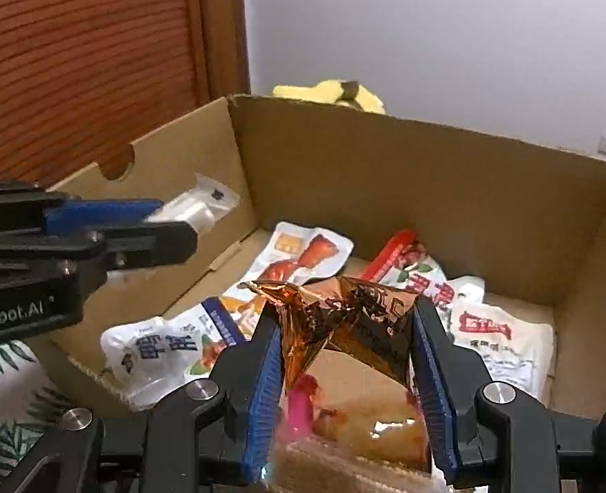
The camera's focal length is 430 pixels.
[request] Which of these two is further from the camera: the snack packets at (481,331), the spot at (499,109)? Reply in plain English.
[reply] Of the snack packets at (481,331) and the spot at (499,109), the more remote from the camera is the spot at (499,109).
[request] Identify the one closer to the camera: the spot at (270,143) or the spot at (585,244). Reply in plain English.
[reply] Comparing the spot at (270,143) with the spot at (585,244), the nearer to the camera is the spot at (585,244).
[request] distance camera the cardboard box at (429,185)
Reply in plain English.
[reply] The distance between the camera and the cardboard box at (429,185) comes out to 28.6 centimeters.
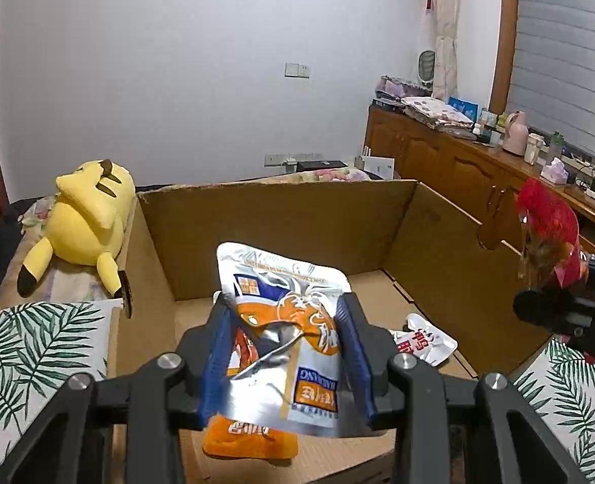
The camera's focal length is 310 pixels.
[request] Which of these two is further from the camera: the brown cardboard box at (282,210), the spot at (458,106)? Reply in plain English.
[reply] Of the brown cardboard box at (282,210) and the spot at (458,106), the more remote from the camera is the spot at (458,106).
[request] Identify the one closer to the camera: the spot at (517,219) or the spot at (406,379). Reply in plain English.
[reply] Comparing the spot at (517,219) with the spot at (406,379), the nearer to the camera is the spot at (406,379).
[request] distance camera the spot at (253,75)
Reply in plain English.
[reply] The distance between the camera and the spot at (253,75) comes out to 169.7 centimeters.
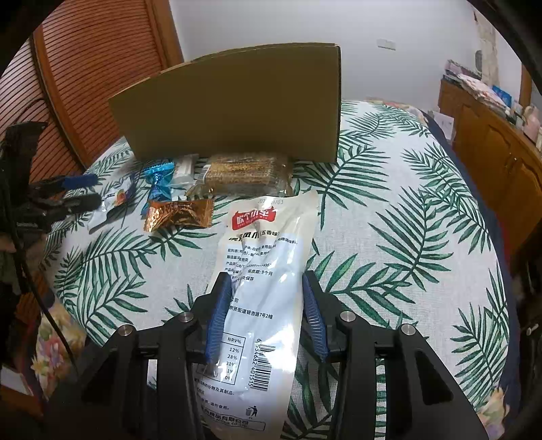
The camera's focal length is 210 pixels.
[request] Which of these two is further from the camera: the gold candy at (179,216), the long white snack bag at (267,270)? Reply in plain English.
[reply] Of the gold candy at (179,216) and the long white snack bag at (267,270), the more remote from the camera is the gold candy.
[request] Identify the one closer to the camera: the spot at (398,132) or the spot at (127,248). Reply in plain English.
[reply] Comparing the spot at (398,132) with the spot at (127,248), the nearer to the camera is the spot at (127,248).
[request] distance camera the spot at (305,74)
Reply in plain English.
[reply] The distance between the camera and the spot at (305,74) comes out to 14.1 centimeters.
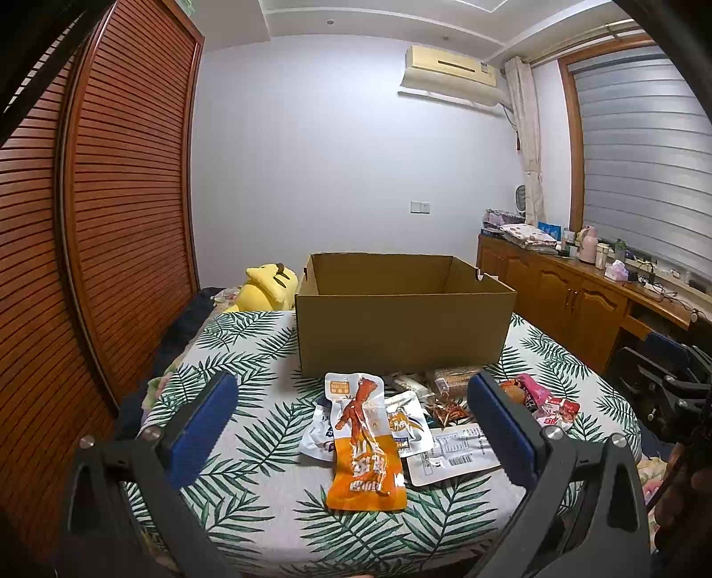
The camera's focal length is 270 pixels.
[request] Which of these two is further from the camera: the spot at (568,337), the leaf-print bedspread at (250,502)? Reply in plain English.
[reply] Of the spot at (568,337) and the leaf-print bedspread at (250,502), the more remote from the camera is the spot at (568,337).
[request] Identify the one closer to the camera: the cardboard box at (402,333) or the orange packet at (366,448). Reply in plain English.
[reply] Comparing the cardboard box at (402,333) with the orange packet at (366,448), the nearer to the camera is the orange packet.
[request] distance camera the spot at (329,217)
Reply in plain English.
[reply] The distance between the camera and the spot at (329,217) comes out to 210.5 centimeters.
